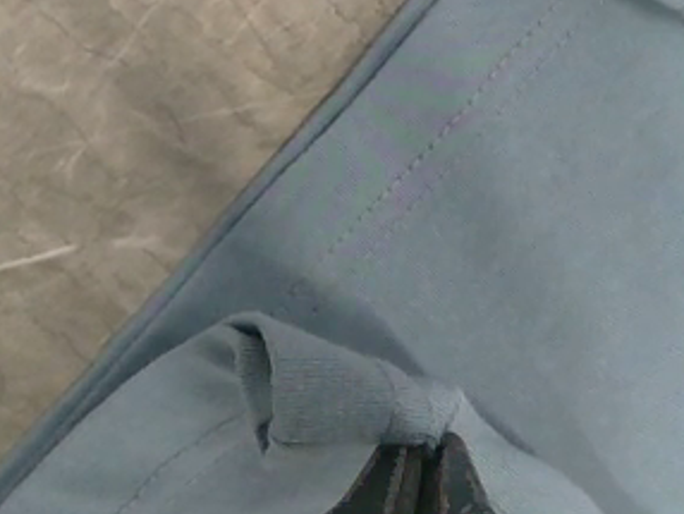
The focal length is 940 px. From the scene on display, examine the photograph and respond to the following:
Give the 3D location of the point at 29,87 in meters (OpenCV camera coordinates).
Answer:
(-0.048, -0.026, 0.156)

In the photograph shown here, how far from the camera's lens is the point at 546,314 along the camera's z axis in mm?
197

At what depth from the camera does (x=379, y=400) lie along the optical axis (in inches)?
6.25

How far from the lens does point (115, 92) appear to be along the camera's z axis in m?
0.159

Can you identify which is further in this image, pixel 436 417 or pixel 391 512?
pixel 436 417

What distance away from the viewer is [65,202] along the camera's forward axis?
0.538 feet

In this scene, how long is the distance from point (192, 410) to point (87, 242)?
3.5 centimetres

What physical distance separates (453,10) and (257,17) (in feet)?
0.112

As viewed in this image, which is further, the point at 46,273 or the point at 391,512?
the point at 46,273

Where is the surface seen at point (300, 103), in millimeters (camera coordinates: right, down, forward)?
(-7, -26, 167)

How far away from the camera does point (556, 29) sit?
0.173 m

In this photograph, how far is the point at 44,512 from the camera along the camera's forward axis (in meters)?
0.181

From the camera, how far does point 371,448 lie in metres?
0.158

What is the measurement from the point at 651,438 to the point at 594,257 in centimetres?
5.6

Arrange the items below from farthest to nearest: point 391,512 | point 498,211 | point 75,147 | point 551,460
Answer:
point 551,460 > point 498,211 > point 75,147 > point 391,512

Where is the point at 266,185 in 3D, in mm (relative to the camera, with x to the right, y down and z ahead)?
(-13, -12, 171)

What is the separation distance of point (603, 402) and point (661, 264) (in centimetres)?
3.6

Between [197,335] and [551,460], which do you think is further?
[551,460]

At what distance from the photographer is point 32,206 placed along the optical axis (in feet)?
0.535

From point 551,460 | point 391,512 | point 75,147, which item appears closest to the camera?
point 391,512

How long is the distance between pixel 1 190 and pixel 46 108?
1.5cm

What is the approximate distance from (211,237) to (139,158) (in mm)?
19

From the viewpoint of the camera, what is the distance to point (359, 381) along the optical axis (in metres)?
0.160
